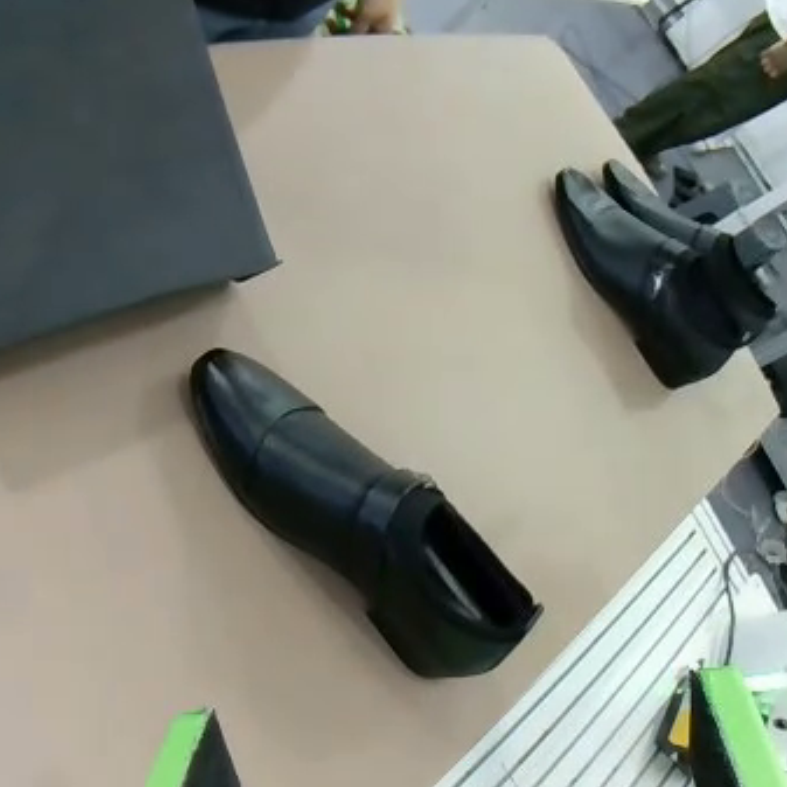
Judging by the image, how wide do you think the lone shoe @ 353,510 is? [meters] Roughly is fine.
0.08
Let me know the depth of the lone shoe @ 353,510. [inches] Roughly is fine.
20
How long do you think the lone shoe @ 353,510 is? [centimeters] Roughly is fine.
27
